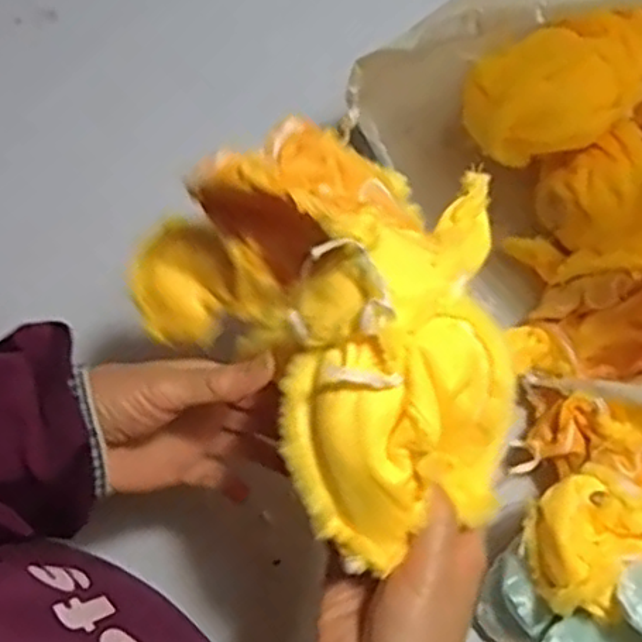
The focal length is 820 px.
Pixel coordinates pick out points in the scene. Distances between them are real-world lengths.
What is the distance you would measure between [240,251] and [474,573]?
19.3cm

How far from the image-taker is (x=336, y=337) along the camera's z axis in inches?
14.66

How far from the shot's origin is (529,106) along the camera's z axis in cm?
61.6

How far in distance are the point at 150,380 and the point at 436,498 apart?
0.151 metres

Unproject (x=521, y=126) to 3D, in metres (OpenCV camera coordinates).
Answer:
(0.151, -0.146, 0.620)

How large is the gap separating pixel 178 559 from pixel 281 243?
0.327m

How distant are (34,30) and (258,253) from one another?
1.554 feet

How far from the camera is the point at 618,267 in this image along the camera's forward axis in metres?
0.596

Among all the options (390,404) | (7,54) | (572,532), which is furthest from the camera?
(7,54)

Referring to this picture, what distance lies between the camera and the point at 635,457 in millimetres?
583

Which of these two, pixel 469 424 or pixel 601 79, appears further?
pixel 601 79

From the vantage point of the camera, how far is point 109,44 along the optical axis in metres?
0.796

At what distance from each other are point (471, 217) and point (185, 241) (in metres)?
0.157

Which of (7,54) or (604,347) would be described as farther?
(7,54)

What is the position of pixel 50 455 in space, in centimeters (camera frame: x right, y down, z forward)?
(-13.2, 6.6, 40.2)

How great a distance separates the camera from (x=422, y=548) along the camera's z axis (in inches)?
14.80

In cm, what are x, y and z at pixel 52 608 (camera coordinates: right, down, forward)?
(-10.8, 11.5, 33.0)

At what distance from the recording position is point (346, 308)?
0.373 metres

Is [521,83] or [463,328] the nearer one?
[463,328]

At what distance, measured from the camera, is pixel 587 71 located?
0.624 m

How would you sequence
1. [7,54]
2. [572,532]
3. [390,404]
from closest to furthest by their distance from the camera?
[390,404]
[572,532]
[7,54]

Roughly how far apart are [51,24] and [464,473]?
587 mm

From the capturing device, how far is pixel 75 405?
1.337 ft
